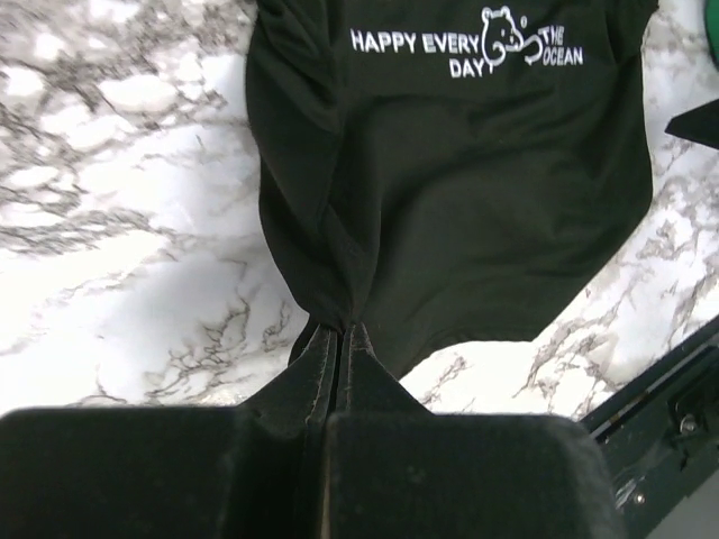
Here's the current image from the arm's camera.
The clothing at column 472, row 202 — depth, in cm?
around 34.1cm
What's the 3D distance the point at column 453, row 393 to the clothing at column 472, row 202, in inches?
around 6.0in
